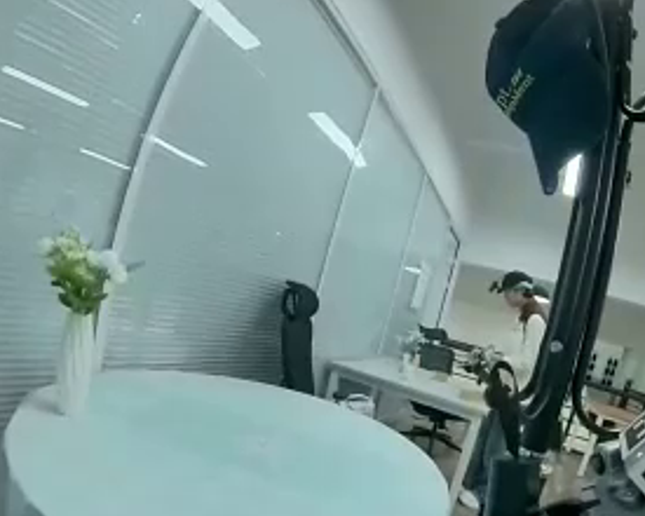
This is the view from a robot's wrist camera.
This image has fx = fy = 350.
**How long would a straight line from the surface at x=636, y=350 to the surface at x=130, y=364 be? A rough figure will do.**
4.9 metres

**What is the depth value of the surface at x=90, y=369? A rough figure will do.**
0.7 metres

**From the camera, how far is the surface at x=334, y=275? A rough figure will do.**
2.1 metres

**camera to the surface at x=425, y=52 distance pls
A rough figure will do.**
2.4 metres

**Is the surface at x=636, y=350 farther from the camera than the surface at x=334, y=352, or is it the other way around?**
the surface at x=636, y=350

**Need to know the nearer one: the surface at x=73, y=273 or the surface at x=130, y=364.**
the surface at x=73, y=273

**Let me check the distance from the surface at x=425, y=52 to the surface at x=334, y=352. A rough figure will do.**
2.2 metres

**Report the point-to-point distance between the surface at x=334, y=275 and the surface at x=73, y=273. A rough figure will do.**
1.5 metres

